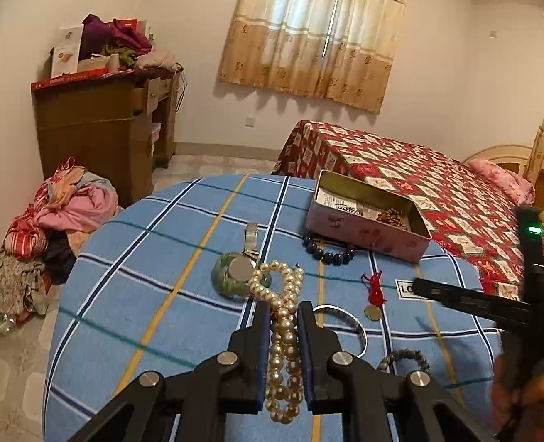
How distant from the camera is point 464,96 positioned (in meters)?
1.92

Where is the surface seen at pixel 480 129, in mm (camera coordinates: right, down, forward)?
(2038, -973, 1784)

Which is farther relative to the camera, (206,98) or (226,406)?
(206,98)

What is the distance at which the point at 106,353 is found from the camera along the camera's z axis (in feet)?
0.53

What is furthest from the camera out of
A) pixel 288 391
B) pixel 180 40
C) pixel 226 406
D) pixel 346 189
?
pixel 180 40

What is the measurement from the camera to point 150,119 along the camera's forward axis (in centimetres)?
113.2

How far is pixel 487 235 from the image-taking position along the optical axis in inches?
21.89

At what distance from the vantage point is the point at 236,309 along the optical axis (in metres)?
0.24

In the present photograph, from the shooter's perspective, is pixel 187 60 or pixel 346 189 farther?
pixel 187 60

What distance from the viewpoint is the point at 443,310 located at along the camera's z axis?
27.6 cm

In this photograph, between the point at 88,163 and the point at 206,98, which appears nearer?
the point at 88,163

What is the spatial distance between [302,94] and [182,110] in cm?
102.3

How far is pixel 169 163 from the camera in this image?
195.8 centimetres

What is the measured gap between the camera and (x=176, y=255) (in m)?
0.29

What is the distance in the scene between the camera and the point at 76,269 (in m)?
0.23

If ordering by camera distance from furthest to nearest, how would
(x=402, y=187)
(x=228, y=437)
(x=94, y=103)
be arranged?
(x=94, y=103) → (x=402, y=187) → (x=228, y=437)

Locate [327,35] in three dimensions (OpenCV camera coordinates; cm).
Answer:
(43.7, -156.9, 170.1)

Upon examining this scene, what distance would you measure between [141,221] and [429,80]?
9.279 feet

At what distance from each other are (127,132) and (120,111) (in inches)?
4.17

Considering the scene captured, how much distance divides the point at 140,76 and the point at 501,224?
62.37 inches

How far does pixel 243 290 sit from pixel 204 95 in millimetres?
2086

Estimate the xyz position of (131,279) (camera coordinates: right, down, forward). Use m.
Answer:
(-0.151, 0.060, 0.239)

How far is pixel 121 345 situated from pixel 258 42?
215.9cm
